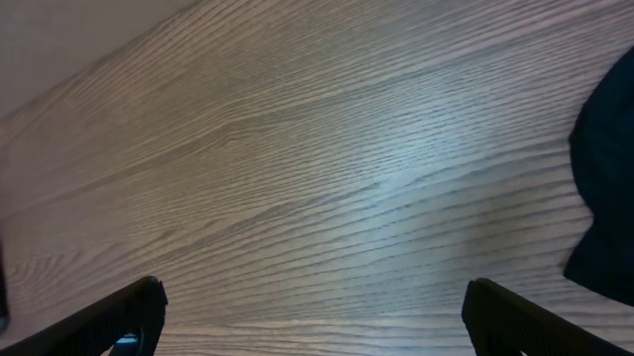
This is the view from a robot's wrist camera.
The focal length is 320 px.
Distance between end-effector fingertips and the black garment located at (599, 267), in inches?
About 9.8in from the black garment located at (599, 267).
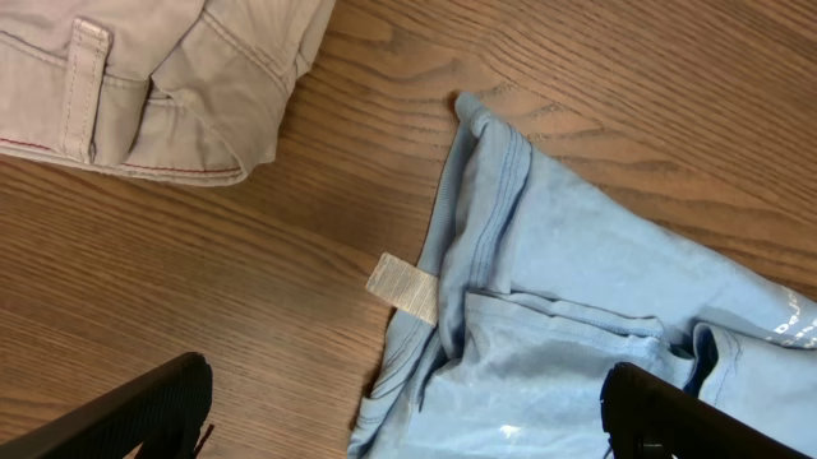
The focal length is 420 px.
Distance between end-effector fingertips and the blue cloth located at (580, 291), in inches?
About 7.3in from the blue cloth located at (580, 291).
